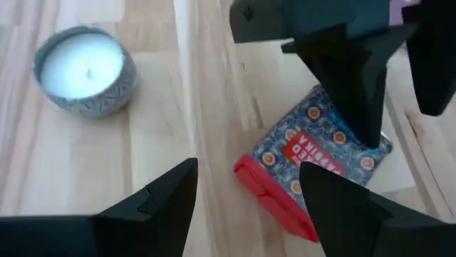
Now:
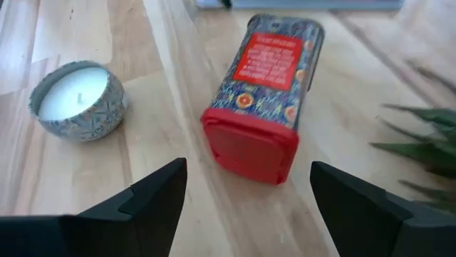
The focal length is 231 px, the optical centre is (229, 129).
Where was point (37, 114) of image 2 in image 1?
[40, 82]
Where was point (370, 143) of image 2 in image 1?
hidden
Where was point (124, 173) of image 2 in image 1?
[124, 154]
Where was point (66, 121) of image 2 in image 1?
[75, 101]
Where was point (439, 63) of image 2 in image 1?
[431, 124]
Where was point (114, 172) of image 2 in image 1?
[114, 154]
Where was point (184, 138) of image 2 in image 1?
[187, 136]
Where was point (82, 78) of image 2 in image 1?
[93, 48]
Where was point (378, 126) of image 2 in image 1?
hidden
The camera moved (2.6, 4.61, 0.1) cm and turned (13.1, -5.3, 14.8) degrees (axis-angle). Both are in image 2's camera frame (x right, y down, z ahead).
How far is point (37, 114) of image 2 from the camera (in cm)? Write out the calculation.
In image 1: (40, 82)
Lens distortion: small
With the camera's turn undone = (40, 82) rotated by (-13.1, 5.3, -14.8) degrees = (74, 180)
Shift in y = 180 - 114 = 66 px
Pixels from centre = 180 - 129 = 51 px
Depth = (focal length · move down - pixels from centre · move ahead) / shift = (231 · 4.61 - 51 · 0.1) / 66 = (1064.91 - 5.1) / 66 = 1059.81 / 66 = 16.1 cm
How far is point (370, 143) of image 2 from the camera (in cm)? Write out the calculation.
In image 1: hidden, so can't triangulate
Depth ≈ 16.0 cm
